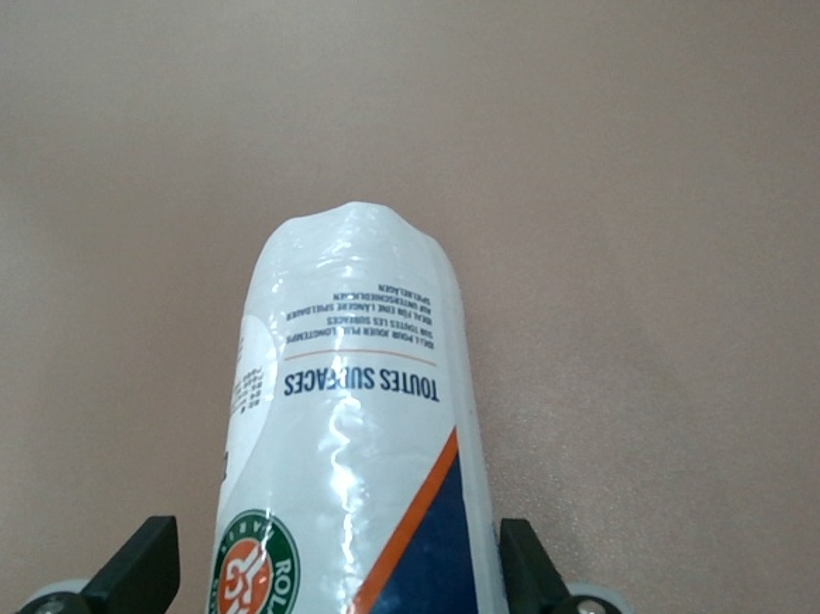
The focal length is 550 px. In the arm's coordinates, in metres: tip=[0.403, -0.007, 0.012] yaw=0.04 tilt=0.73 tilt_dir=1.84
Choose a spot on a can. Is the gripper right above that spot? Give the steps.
Can: pixel (355, 552)
Spot straight below the gripper: (339, 550)
Offset right in the picture ~ 0.016 m
Offset up in the picture ~ -0.014 m
Picture right, in the arm's axes = (cos(yaw), sin(yaw)) = (cos(0.04), sin(0.04)) = (0.999, 0.040)
Picture up, in the arm's axes = (-sin(yaw), cos(yaw)) = (-0.040, 0.999)
Move = offset right * picture right + offset up * picture up = 0.016 * (0.999, 0.040) + (-0.014) * (-0.040, 0.999) = (0.017, -0.013) m
Goal = tip + move = (0.403, -0.007) + (0.017, -0.013) = (0.420, -0.020) m
Length of the move = sqrt(0.017**2 + (-0.013)**2) = 0.021 m
Lined up (within 0.02 m)? 0.021 >= 0.02, so no
